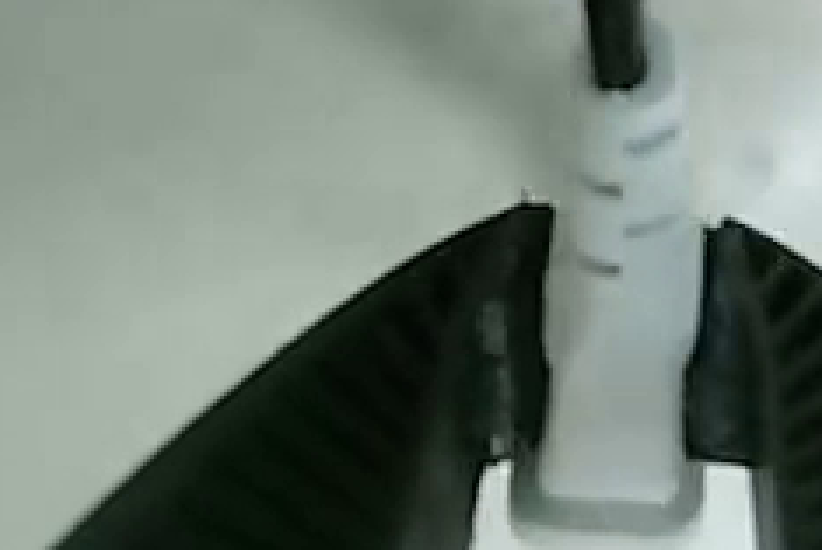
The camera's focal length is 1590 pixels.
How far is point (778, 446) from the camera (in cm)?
10.3
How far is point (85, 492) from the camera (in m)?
0.152
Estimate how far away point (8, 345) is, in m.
0.143
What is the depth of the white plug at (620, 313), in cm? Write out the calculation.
Physical size ~ 1.1 cm
Edge pixels: (543, 313), (697, 313)
Apparent size = 697 - 543 = 154 px
Depth = focal length * physical size / apparent size = 1590 * 1.1 / 154 = 11.4 cm
